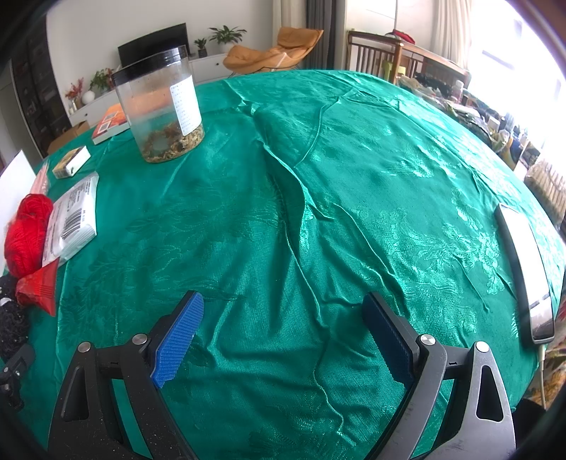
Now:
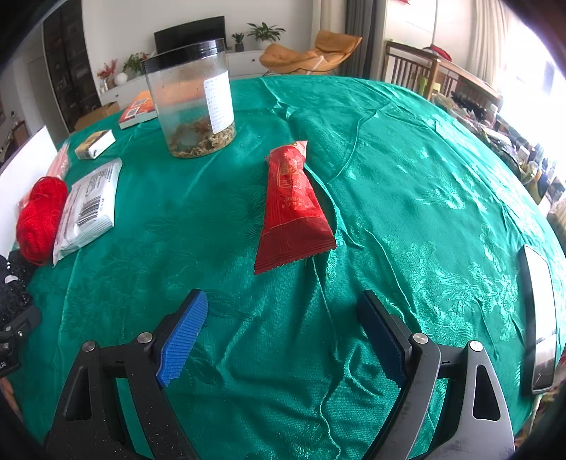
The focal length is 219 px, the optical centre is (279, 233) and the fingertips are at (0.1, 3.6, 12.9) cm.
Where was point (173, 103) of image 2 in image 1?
[143, 112]
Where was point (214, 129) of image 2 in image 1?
[184, 131]
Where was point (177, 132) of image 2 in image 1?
[149, 139]
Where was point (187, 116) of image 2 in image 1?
[157, 123]
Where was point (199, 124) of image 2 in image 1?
[169, 128]
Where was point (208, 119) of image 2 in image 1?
[177, 122]
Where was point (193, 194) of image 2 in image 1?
[169, 193]
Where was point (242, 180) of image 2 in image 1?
[214, 175]
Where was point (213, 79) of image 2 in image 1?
[178, 84]
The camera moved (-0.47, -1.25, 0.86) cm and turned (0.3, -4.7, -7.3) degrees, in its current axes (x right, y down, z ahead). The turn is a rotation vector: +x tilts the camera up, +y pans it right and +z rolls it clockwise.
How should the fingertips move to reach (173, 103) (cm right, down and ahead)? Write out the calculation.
Match in image 1: (143, 112)
Lens distortion: too large to triangulate
Estimated depth ~ 15.6 cm
Right of the camera ~ -9.7 cm
Down from the camera ~ -11.8 cm
From the fingertips = (right, down, depth) - fingertips = (-9.7, -11.8, 15.6) - (0.1, 3.6, 12.9) = (-9.8, -15.4, 2.7) cm
Between the fingers? no
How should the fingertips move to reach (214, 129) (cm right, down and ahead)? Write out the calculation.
Match in image 1: (184, 131)
Lens distortion: too large to triangulate
Estimated depth ~ 19.2 cm
Right of the camera ~ -6.4 cm
Down from the camera ~ -10.3 cm
From the fingertips = (right, down, depth) - fingertips = (-6.4, -10.3, 19.2) - (0.1, 3.6, 12.9) = (-6.5, -13.9, 6.3) cm
Between the fingers? no
